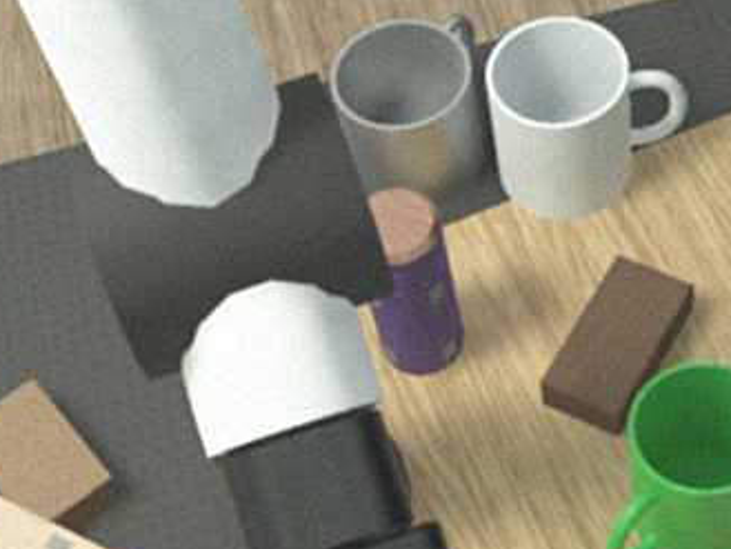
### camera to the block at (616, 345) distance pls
about 40.6 inches

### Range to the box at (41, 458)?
about 41.5 inches

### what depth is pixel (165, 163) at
about 20.8 inches

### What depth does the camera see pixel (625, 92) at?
about 41.7 inches

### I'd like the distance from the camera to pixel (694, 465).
about 39.7 inches

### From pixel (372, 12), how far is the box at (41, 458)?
about 56.8 inches

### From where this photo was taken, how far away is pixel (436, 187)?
about 44.6 inches

